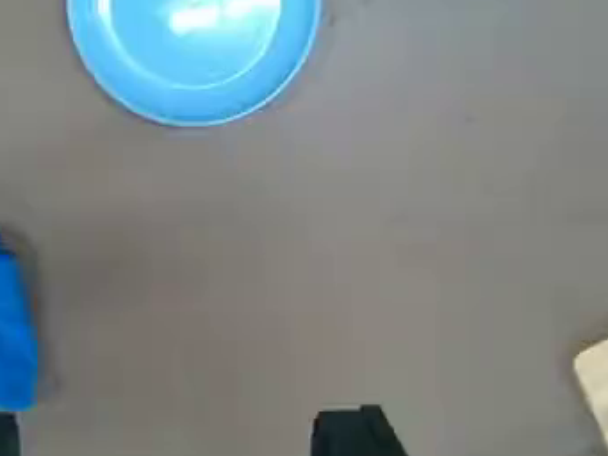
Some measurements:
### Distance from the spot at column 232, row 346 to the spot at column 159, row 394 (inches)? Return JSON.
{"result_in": 3.2}

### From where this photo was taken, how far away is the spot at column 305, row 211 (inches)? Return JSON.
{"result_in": 23.8}

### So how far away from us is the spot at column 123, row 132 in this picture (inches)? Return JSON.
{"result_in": 22.2}

